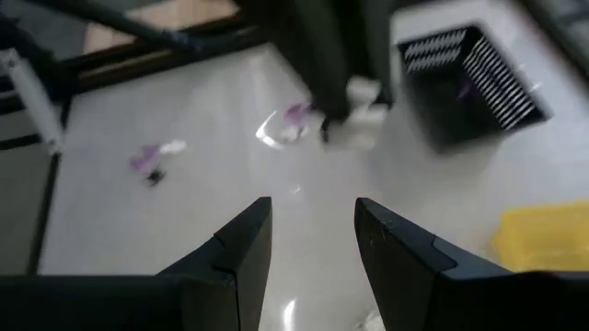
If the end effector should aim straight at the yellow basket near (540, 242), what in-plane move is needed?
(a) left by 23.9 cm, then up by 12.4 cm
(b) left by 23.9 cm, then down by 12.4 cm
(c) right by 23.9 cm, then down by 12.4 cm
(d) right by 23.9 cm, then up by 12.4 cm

(c)

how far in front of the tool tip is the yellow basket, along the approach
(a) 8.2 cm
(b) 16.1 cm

(b)

